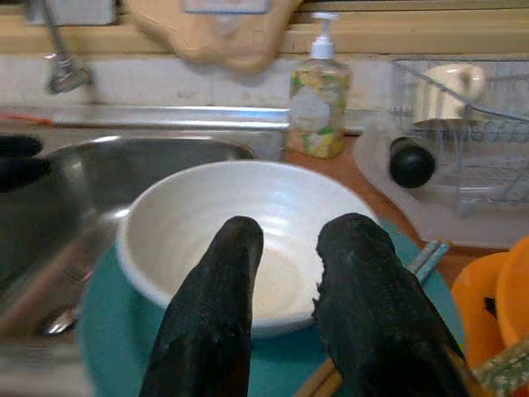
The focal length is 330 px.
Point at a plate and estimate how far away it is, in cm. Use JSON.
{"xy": [120, 322], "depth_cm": 20.4}
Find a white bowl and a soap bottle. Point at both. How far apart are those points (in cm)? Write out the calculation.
White bowl: pixel (171, 223), depth ~ 25.3 cm
Soap bottle: pixel (320, 82), depth ~ 43.0 cm
Difference in the image plane ~ 22.0 cm
Depth difference = 43.0 - 25.3 = 17.7 cm
Total distance = sqrt(difference in the image plane**2 + depth difference**2) = sqrt(22.0**2 + 17.7**2) = 28.2 cm
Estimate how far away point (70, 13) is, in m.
0.588
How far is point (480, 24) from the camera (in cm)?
50.3
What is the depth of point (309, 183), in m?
0.267
